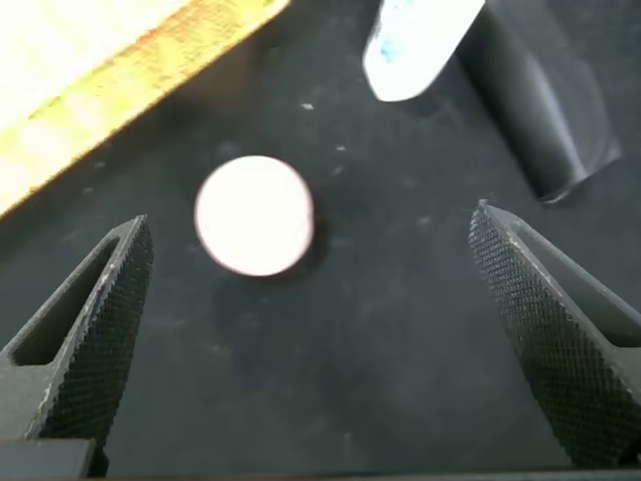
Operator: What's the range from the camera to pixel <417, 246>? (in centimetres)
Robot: 28.3 centimetres
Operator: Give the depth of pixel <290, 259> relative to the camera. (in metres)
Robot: 0.244 metres
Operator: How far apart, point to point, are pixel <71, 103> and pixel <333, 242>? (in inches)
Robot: 6.8 inches
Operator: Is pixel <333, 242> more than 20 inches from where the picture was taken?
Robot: nope
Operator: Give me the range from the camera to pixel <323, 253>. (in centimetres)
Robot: 27.4 centimetres
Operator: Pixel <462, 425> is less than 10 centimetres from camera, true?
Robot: nope
